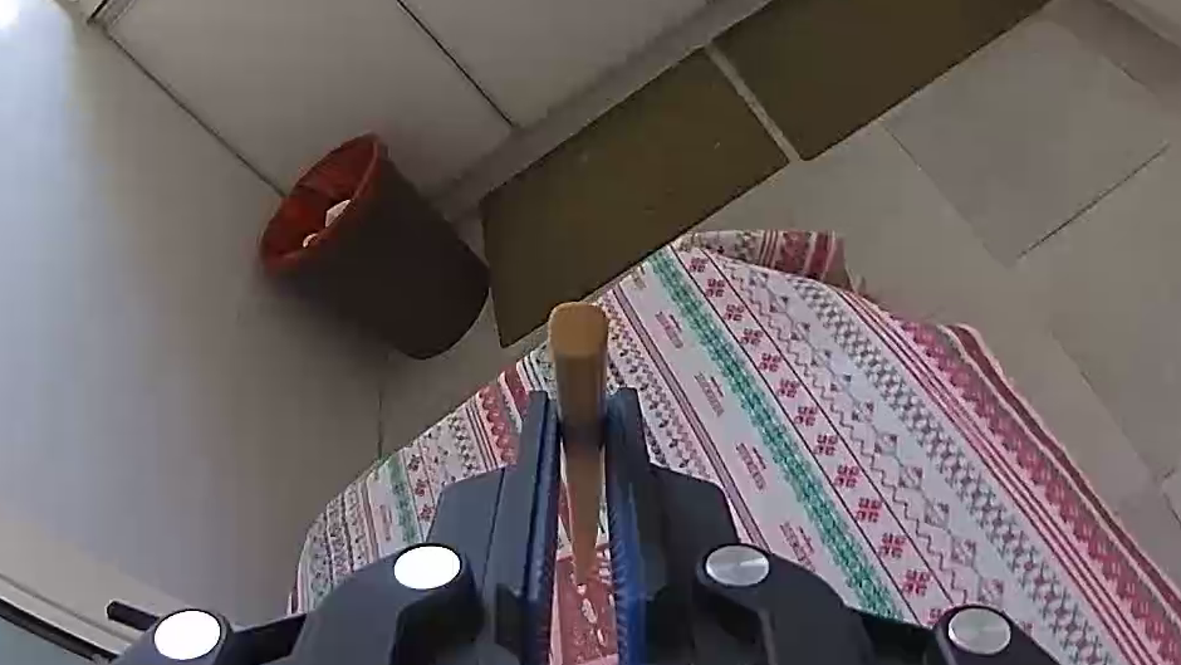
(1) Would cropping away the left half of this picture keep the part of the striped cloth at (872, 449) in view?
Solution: Yes.
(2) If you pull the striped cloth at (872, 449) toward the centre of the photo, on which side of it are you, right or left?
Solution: Left.
